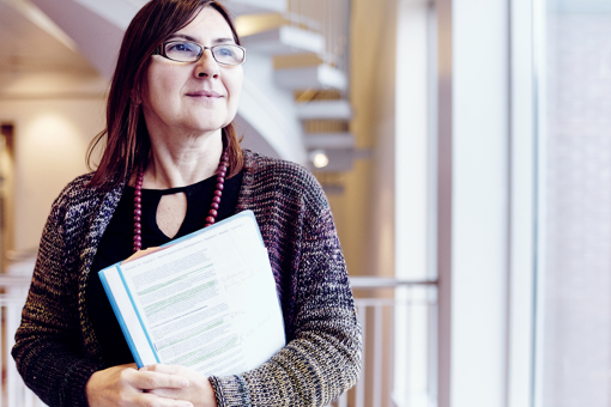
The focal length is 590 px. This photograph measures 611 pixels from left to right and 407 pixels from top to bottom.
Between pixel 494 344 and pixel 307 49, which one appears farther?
pixel 307 49

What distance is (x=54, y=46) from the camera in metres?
5.41

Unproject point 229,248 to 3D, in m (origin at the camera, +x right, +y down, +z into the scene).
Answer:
(-0.10, 0.06, 0.76)

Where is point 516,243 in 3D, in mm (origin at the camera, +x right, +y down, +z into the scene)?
(827, 158, 2341)

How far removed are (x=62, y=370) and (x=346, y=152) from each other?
4.21 metres

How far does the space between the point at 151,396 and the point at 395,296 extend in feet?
12.3

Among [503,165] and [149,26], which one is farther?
[503,165]

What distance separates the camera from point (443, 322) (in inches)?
96.4

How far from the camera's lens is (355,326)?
808 millimetres

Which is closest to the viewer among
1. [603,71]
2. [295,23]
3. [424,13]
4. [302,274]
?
[302,274]

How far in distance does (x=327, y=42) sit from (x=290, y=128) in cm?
101

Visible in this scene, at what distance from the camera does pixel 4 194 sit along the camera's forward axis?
6.91 meters

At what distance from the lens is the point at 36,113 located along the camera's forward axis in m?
6.73

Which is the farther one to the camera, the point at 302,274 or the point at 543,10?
the point at 543,10

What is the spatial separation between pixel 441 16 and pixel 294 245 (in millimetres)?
1959

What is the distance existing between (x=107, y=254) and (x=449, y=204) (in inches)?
68.6

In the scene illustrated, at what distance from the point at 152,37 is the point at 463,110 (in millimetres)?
1758

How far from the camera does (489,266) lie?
2.36 meters

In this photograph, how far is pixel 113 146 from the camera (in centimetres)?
90

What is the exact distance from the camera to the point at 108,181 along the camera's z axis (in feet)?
2.91

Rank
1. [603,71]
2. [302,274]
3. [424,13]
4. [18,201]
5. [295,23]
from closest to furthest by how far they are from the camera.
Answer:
[302,274], [603,71], [424,13], [295,23], [18,201]

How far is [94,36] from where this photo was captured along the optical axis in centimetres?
350

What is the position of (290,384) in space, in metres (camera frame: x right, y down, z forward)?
(-0.02, 0.22, 0.72)
